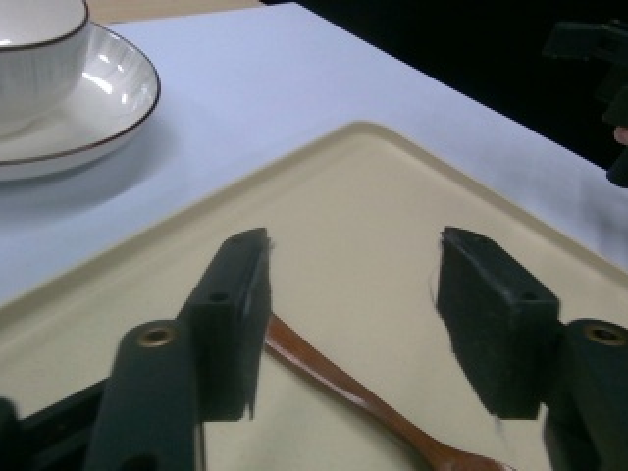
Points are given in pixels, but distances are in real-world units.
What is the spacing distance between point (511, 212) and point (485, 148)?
0.120 m

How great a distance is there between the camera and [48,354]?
0.519 feet

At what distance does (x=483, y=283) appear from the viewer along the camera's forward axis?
0.261ft

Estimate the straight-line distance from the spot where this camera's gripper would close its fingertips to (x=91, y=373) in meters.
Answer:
0.114

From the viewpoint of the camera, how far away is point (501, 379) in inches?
2.93

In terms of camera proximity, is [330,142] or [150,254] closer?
[150,254]

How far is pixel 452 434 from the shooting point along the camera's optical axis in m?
0.191

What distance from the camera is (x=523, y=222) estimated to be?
1.105 feet

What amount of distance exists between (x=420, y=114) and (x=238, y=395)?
0.419 m

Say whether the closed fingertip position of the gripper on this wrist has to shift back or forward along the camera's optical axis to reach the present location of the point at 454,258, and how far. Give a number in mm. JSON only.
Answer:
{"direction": "back", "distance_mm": 20}

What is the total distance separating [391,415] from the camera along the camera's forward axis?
17.8cm

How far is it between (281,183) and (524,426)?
19.2cm

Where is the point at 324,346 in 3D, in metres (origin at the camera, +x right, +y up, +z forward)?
(0.005, -0.052, 0.201)

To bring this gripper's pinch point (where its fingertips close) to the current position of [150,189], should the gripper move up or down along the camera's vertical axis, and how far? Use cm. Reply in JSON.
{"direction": "up", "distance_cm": 3.3}

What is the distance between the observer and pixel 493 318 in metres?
0.076

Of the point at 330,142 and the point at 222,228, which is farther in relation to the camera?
the point at 330,142

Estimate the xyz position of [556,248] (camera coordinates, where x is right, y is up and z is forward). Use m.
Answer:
(0.188, -0.010, 0.328)

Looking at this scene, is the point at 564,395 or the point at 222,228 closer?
the point at 564,395

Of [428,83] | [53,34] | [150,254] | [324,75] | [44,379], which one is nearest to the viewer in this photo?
[44,379]

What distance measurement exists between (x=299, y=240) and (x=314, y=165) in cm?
8.1

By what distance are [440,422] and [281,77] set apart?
32.7cm

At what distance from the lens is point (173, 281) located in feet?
0.653

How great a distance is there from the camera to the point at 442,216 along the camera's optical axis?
12.44 inches

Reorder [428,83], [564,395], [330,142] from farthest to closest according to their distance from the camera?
1. [428,83]
2. [330,142]
3. [564,395]

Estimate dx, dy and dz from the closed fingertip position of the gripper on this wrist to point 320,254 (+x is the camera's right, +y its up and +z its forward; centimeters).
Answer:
(-0.6, -0.4, 13.3)

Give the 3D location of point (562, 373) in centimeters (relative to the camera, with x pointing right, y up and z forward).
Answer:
(3.9, -2.2, 6.7)

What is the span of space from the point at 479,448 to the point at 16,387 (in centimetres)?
18.9
